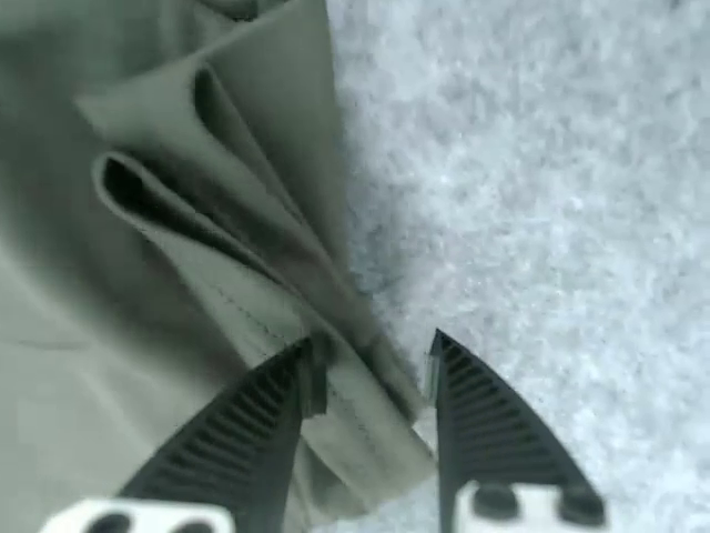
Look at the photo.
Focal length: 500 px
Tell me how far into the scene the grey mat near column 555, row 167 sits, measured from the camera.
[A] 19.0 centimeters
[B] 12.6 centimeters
B
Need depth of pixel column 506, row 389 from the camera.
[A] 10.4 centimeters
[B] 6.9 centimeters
A
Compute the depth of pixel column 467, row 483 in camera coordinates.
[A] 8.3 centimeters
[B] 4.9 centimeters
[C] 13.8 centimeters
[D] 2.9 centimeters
A
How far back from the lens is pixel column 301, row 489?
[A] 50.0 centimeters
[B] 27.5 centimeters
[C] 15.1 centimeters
C
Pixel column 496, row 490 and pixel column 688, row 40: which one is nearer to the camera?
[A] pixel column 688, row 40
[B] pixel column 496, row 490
B
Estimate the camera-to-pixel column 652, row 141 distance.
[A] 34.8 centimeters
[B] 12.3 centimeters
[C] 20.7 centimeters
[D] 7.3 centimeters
B
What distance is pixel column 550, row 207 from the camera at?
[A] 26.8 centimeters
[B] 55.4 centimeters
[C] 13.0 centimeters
C
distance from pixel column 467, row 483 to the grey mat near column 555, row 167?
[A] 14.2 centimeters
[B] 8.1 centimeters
B
